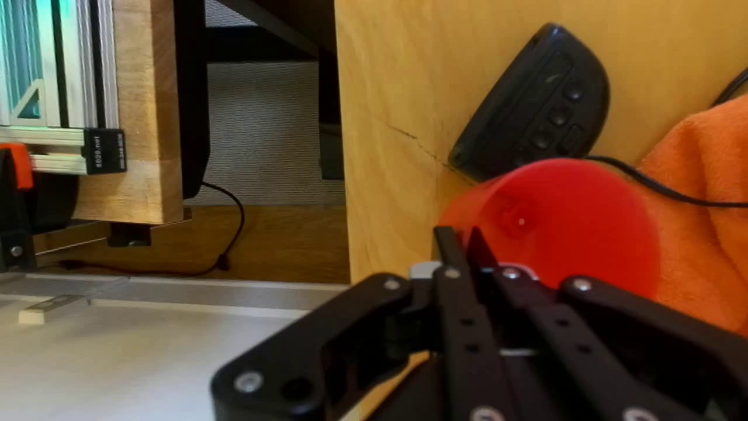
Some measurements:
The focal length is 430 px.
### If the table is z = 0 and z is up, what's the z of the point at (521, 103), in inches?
1.7

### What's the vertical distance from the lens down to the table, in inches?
11.9

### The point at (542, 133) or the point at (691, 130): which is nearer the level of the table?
point at (691, 130)

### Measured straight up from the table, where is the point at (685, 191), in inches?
0.9

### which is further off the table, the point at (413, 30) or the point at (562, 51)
point at (562, 51)

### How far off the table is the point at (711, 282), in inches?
1.4

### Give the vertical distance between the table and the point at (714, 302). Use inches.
1.5

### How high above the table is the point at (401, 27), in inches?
0.0

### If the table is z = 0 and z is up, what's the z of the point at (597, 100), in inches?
1.5

